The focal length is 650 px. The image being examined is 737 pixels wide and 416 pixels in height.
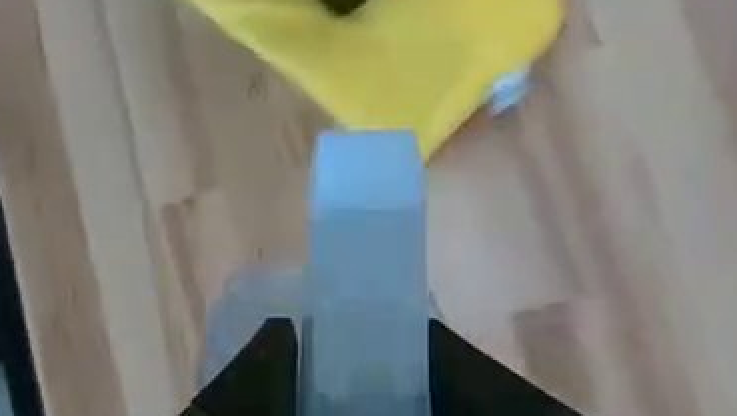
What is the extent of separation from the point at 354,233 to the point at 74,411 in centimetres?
33.9

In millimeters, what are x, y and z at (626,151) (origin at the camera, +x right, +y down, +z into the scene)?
(135, -30, 363)

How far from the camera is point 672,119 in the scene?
0.364 m

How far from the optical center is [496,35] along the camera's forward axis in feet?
1.153

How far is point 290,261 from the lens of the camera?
14.47 inches

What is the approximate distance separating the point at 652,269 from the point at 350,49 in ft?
0.654

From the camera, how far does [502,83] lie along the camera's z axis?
14.06 inches

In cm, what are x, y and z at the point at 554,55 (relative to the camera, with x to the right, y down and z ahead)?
(10.0, -8.3, 37.4)

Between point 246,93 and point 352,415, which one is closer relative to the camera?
point 352,415

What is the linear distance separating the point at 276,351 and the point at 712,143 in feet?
1.104

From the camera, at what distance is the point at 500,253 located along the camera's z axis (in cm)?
36.1

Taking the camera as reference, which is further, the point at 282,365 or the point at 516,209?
the point at 516,209

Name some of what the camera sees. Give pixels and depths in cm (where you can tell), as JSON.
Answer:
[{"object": "microfiber cloth", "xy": [432, 41], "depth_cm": 36.0}, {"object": "clear bottle", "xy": [362, 283]}]

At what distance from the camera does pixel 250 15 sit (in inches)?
14.94

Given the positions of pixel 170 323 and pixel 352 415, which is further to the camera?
pixel 170 323

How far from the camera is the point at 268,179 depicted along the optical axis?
378 mm

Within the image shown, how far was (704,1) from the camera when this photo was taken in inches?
14.63

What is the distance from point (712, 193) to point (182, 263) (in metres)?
0.290
